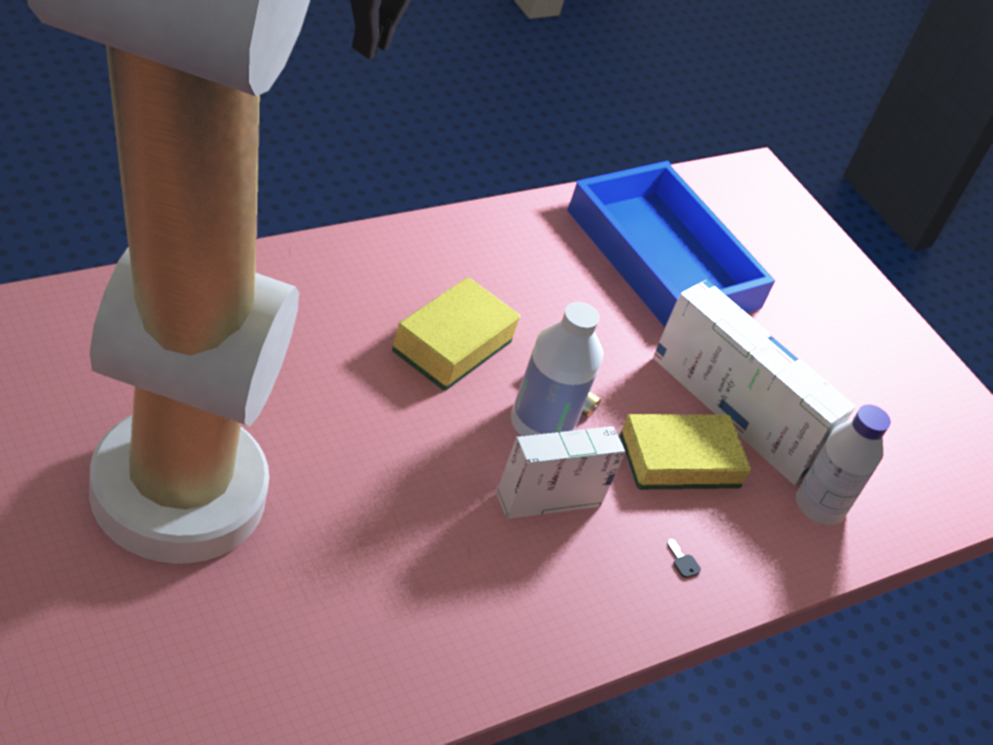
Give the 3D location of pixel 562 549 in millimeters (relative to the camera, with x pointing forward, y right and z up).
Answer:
(1240, 56, -149)

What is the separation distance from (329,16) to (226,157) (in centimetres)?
235.2

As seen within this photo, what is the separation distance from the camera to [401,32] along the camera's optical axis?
3.104m

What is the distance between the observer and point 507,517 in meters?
1.246

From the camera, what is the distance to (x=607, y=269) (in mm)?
1505

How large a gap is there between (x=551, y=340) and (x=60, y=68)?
1827 millimetres

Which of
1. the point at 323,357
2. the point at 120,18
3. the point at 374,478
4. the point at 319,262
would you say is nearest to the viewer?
the point at 120,18

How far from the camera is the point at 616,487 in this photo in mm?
1302

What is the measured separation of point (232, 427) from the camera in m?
1.098

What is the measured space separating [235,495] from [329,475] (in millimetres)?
104

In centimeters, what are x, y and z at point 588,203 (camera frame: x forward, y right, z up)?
(152.1, 9.5, 17.5)

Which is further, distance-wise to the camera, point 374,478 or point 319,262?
point 319,262

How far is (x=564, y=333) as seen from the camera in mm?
1245

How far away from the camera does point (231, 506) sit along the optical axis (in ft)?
3.768

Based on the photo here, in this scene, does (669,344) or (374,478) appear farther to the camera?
(669,344)

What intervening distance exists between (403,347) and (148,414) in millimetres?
322

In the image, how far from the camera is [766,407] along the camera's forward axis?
1.341 m
